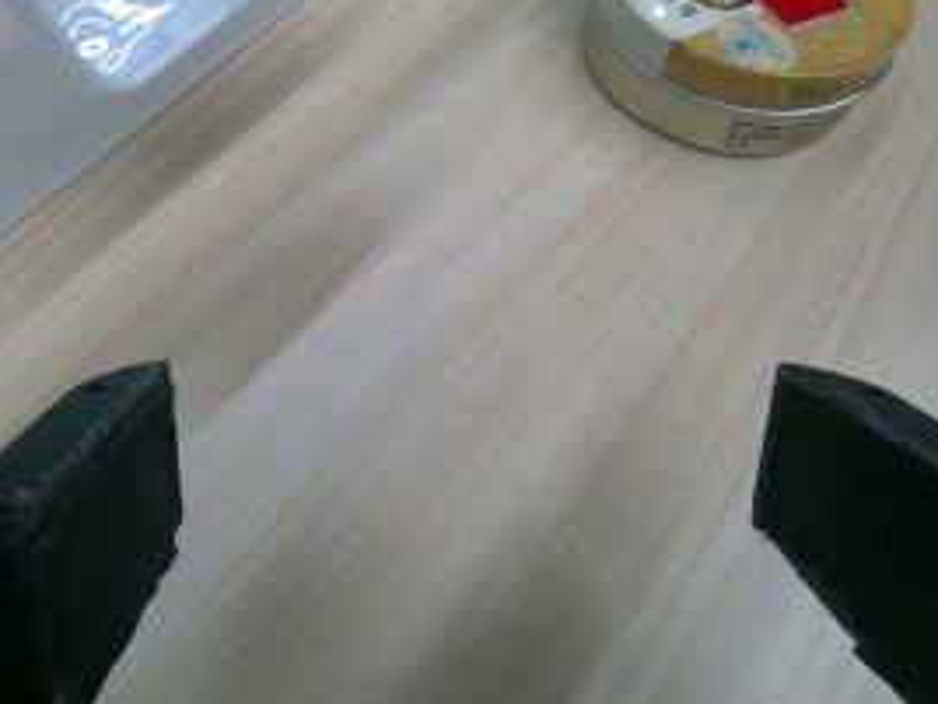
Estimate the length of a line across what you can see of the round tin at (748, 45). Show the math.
Actual size ≈ 6.5 cm
Edge pixels: (586, 45), (897, 45)
Size in the image = 897 − 586 = 311 px
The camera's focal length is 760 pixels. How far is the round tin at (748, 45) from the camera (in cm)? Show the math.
Distance from the camera = focal length × actual size ÷ size in the image = 760 × 6.5 ÷ 311 = 15.9 cm
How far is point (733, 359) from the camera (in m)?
0.15
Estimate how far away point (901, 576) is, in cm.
7.4
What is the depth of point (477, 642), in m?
0.12
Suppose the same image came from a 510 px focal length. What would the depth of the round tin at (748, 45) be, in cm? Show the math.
Distance from the camera = focal length × actual size ÷ size in the image = 510 × 6.5 ÷ 311 = 10.7 cm
